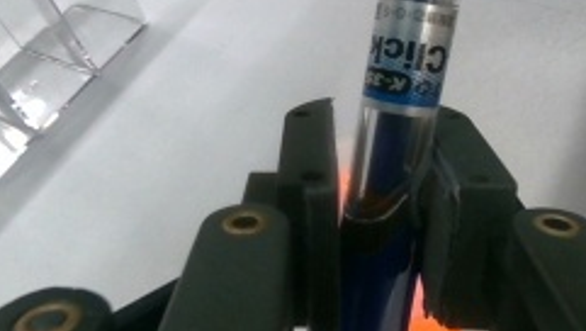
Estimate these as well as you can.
(1) Identify the one closer to the camera: the spot at [334, 83] or the blue pen near [404, 88].
Solution: the blue pen near [404, 88]
(2) For the spot at [431, 220] and the spot at [193, 217], whose distance to the camera is larger?
Solution: the spot at [193, 217]
(3) Give the range difference of the spot at [79, 88] relative to the spot at [528, 217]. Answer in inches.
Solution: approximately 7 inches
(4) Please compute the straight-line distance between the blue pen near [404, 88] and the spot at [166, 108]. Answer in inches.
Solution: approximately 7 inches
(5) Let me know the depth of the spot at [166, 108]. Answer in inches.
Solution: approximately 10 inches
(6) How far from the camera would you say the spot at [560, 329] is, in inches?
Solution: approximately 2 inches
(7) How far off is the spot at [560, 329] from the spot at [193, 217], in inches?
Solution: approximately 6 inches
(8) Judging from the image, how far is the spot at [528, 217] from the spot at [79, 88], in inches?
Solution: approximately 9 inches
